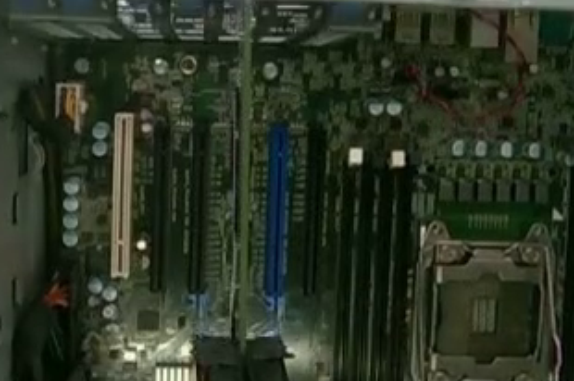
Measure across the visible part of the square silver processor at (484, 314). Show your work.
Actual span ≈ 7.7 cm
Opposite edges: (413, 314), (554, 314)
Apparent span = 554 − 413 = 141 px
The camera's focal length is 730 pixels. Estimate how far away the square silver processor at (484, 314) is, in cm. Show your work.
Distance = focal length × actual span / apparent span = 730 × 7.7 / 141 = 39.9 cm
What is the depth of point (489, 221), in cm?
39.4
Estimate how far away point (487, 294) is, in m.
0.394
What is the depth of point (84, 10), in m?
0.277
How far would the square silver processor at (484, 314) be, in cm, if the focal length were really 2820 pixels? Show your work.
Distance = focal length × actual span / apparent span = 2820 × 7.7 / 141 = 154.0 cm
